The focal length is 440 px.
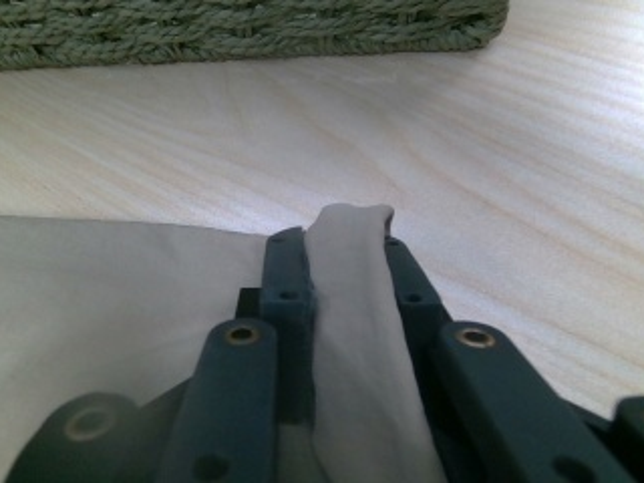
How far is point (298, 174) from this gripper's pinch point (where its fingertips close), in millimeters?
36

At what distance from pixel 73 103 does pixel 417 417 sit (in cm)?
15.6

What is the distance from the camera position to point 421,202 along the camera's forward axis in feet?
0.425

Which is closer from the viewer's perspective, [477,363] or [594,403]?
[477,363]

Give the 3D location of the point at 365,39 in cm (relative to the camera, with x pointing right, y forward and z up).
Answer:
(1.4, 14.8, 6.8)

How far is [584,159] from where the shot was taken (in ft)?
0.438

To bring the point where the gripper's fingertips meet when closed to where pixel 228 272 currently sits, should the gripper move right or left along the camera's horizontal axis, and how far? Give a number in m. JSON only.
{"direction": "left", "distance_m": 0.023}

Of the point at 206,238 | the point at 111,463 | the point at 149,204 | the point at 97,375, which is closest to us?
the point at 111,463

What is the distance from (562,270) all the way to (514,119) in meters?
0.051

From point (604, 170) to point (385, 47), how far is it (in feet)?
0.257

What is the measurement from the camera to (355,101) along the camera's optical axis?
0.482 feet

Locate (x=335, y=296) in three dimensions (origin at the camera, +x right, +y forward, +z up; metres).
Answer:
(0.002, 0.085, -0.011)

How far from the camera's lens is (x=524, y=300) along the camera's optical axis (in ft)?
0.380

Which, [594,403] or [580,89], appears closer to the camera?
[594,403]

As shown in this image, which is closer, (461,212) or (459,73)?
(461,212)

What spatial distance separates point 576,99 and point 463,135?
0.039m

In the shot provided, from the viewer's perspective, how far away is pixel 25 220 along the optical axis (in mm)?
125

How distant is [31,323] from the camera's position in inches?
3.76

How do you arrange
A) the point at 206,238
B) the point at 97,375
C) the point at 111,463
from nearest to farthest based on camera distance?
the point at 111,463 → the point at 97,375 → the point at 206,238

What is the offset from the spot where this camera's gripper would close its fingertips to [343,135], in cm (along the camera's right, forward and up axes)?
(0.5, 2.8, 4.0)

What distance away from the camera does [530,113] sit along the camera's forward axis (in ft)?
0.465

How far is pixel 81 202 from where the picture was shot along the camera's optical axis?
0.134m

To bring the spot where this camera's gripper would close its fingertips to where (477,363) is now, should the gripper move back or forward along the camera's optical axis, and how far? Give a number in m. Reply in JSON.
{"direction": "back", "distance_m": 0.050}

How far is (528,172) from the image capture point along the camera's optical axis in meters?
0.133

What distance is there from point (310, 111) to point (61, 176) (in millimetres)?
86

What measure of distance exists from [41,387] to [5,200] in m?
0.078

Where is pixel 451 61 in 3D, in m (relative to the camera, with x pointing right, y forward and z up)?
(0.044, 0.153, 0.062)
